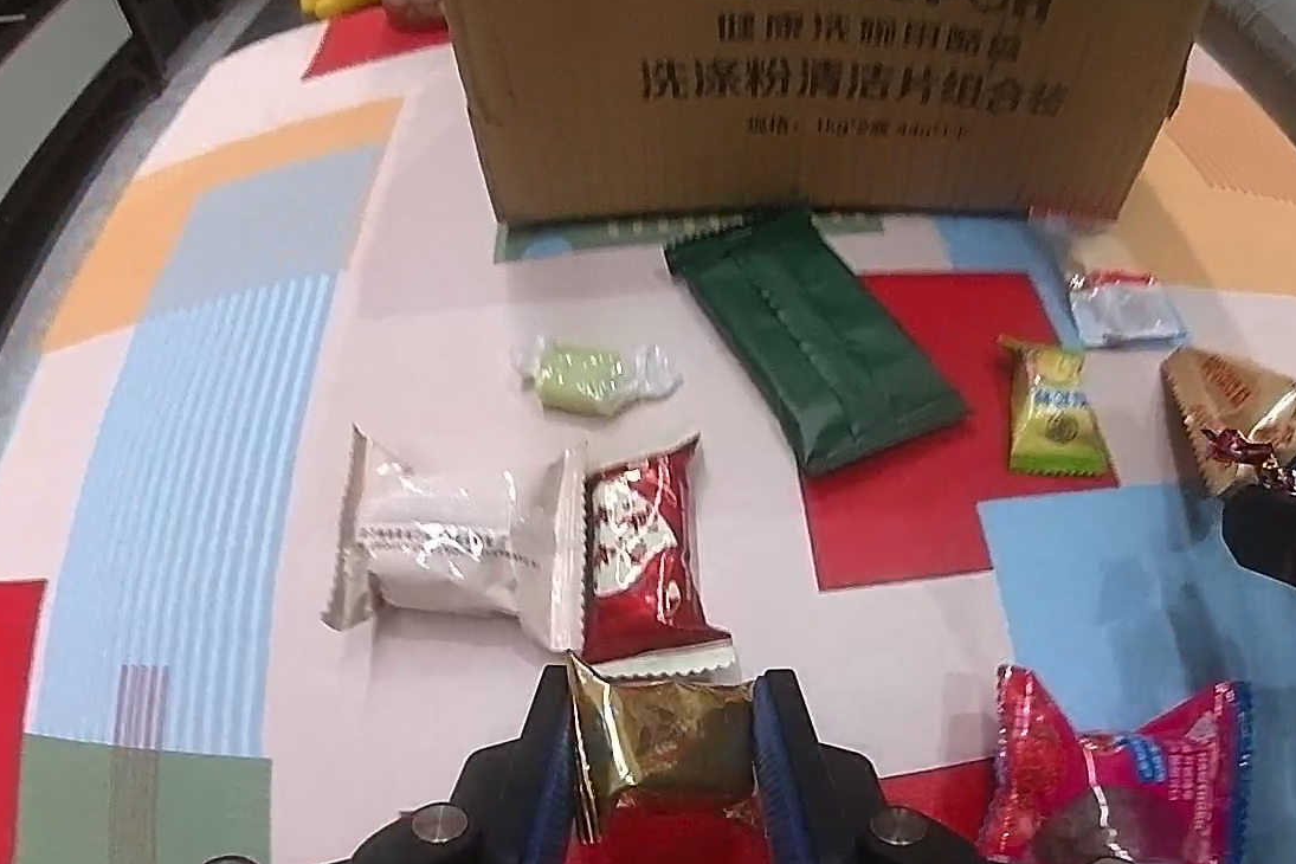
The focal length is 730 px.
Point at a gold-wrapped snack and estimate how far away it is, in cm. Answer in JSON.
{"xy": [669, 743], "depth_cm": 10.5}
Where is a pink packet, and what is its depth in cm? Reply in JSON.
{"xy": [1114, 794], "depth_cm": 12.2}
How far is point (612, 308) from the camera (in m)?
0.22
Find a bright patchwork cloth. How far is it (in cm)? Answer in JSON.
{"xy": [226, 317], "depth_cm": 23.6}
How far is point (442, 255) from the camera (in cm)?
24.0
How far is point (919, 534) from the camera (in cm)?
18.3
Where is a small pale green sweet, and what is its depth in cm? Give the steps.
Location: (592, 378)
Edges: (521, 374), (680, 386)
Size in pixels = √((680 − 521)² + (386 − 374)²) = 159 px
Physical size ≈ 4.6 cm
Depth = focal length × physical size ÷ size in pixels = 730 × 4.6 ÷ 159 = 21.1 cm
